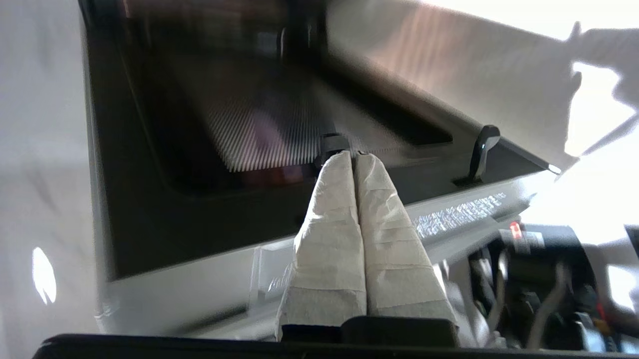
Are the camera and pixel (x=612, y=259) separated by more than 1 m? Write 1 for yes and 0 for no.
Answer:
0
